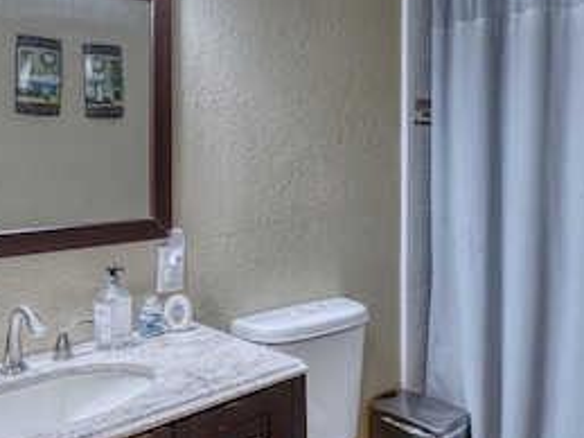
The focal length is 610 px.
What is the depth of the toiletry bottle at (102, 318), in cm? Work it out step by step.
Endpoints: (103, 288), (104, 349)
True size ≈ 14.7 cm
Size in pixels = √((104 - 103)² + (349 - 288)²) = 61 px
Depth = focal length · true size / size in pixels = 610 · 14.7 / 61 = 147.0 cm
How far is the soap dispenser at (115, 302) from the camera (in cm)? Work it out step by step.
Endpoints: (111, 265), (113, 348)
True size ≈ 20.2 cm
Size in pixels = √((113 - 111)² + (348 - 265)²) = 83 px
Depth = focal length · true size / size in pixels = 610 · 20.2 / 83 = 148.5 cm
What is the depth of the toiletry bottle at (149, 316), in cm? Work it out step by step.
Endpoints: (148, 295), (152, 337)
True size ≈ 10.8 cm
Size in pixels = √((152 - 148)² + (337 - 295)²) = 42 px
Depth = focal length · true size / size in pixels = 610 · 10.8 / 42 = 156.9 cm
